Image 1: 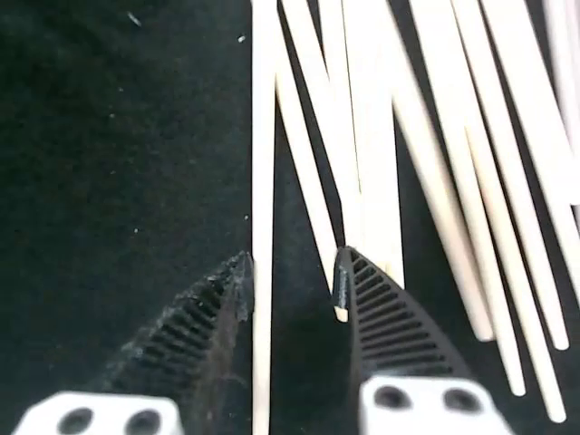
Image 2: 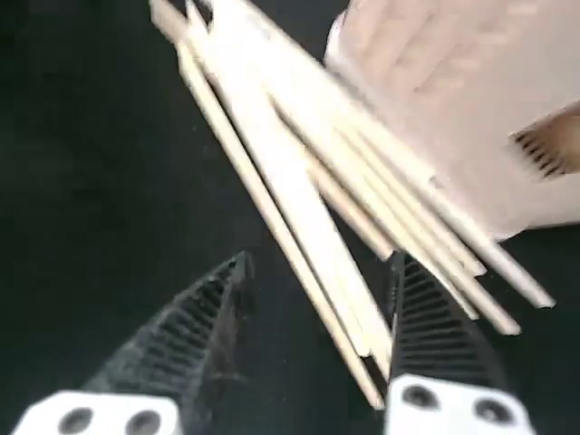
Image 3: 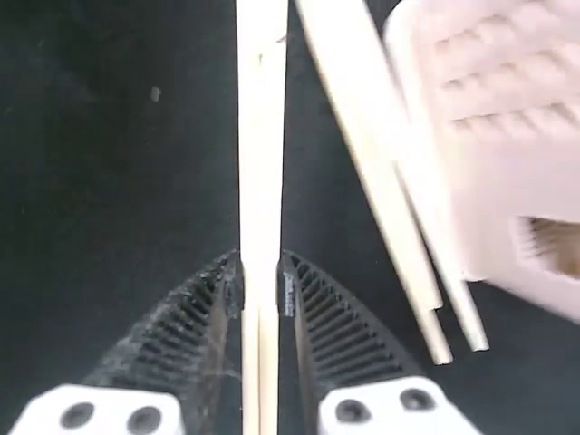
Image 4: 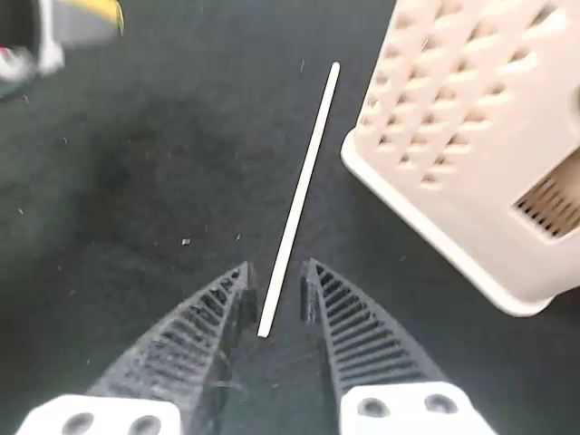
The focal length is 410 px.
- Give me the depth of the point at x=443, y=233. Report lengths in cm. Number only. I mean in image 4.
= 22.3
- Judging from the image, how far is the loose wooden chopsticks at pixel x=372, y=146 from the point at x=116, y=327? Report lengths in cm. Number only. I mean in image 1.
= 9.7
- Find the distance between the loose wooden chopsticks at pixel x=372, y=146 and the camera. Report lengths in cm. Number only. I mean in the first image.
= 12.2
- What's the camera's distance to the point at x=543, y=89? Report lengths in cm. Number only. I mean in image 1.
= 12.1
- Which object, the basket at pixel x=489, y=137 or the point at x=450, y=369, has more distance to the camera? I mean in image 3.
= point at x=450, y=369
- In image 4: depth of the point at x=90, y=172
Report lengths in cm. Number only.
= 22.3
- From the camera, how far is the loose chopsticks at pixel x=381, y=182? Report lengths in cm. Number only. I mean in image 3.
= 20.1
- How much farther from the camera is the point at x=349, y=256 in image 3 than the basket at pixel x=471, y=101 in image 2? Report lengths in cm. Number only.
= 4.6
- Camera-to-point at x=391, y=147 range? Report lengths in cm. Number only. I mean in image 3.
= 19.7
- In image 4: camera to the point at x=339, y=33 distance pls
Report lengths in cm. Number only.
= 28.6
